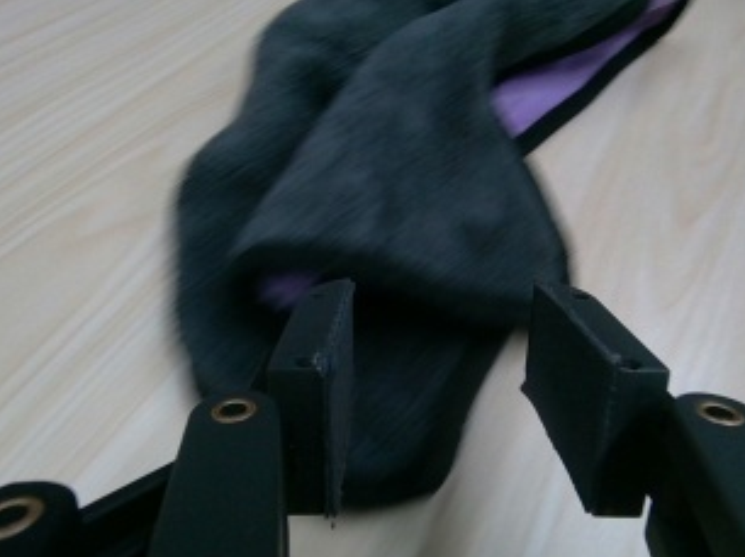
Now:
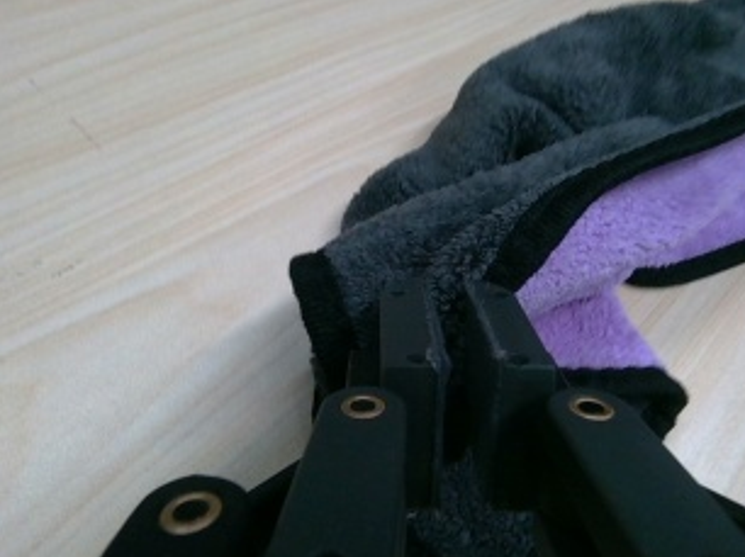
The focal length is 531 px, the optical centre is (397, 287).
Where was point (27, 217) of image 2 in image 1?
out of view
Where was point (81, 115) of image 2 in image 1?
out of view
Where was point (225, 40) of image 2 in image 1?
out of view
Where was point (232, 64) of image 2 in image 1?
out of view
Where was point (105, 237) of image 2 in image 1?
out of view
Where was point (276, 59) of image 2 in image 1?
out of view
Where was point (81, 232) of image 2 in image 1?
out of view
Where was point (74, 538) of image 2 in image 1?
out of view
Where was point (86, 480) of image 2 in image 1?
out of view
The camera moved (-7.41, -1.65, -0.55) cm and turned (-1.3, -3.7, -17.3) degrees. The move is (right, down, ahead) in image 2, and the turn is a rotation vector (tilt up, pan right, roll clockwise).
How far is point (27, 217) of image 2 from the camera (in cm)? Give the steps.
Match in image 1: out of view, so can't triangulate
Depth by eye: about 16.1 cm
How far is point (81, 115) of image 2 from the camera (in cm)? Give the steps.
Match in image 1: out of view, so can't triangulate
Depth by eye: about 18.7 cm
